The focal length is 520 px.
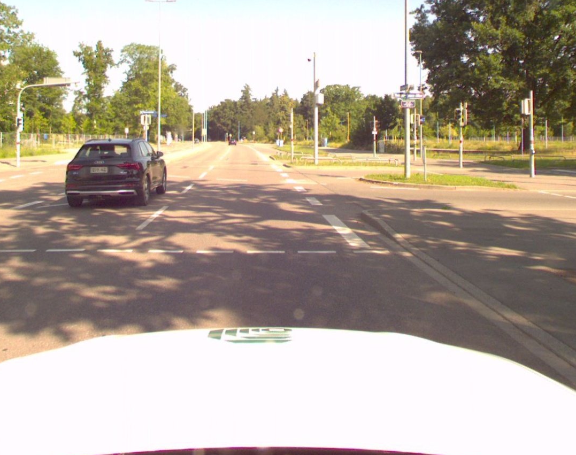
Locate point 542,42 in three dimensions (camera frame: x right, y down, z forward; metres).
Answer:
(20.49, -14.88, 41.97)

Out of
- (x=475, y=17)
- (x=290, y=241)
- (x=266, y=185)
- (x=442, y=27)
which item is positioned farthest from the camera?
(x=475, y=17)

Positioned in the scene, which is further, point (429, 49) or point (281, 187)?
point (429, 49)

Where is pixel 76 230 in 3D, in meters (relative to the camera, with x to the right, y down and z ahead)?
(-3.54, 0.03, 8.50)

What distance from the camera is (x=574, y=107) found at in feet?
141

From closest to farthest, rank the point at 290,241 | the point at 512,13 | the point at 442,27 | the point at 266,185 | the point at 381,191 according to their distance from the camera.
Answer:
the point at 290,241
the point at 381,191
the point at 266,185
the point at 512,13
the point at 442,27

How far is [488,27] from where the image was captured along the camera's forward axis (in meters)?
41.6

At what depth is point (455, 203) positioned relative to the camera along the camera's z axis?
12742 mm

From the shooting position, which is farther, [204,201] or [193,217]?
[204,201]

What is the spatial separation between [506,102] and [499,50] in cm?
964

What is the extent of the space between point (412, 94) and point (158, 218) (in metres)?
12.0

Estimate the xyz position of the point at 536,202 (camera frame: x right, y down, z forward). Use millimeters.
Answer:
(5941, -690, 13246)

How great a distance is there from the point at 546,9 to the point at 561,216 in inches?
1463

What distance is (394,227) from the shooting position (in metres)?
8.62

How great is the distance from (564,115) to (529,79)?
223 inches

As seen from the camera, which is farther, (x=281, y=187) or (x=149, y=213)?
(x=281, y=187)

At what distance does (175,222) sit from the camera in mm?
9406

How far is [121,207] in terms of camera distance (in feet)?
35.4

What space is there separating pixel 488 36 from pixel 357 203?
3659 centimetres

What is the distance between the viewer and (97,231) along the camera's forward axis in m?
8.42

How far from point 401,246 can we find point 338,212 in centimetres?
327

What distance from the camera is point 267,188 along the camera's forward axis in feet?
52.0

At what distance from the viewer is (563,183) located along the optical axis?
18525 millimetres
